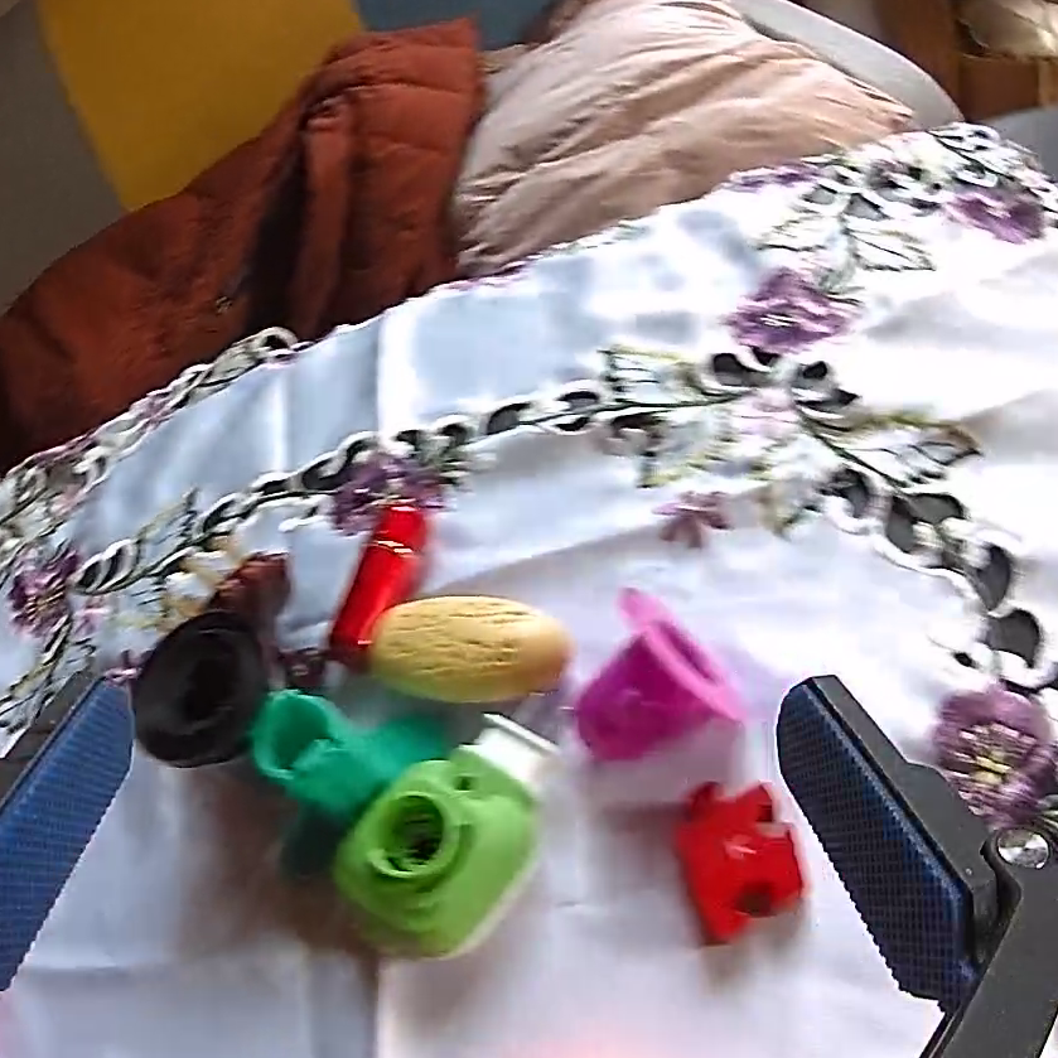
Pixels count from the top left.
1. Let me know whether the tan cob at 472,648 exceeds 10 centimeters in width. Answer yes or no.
no
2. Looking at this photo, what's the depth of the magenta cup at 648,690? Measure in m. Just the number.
0.215
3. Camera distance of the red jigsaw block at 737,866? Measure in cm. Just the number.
18.2
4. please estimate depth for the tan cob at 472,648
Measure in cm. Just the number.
25.8
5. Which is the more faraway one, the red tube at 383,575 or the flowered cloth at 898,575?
red tube
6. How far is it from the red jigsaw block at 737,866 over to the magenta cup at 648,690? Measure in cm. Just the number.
6.0
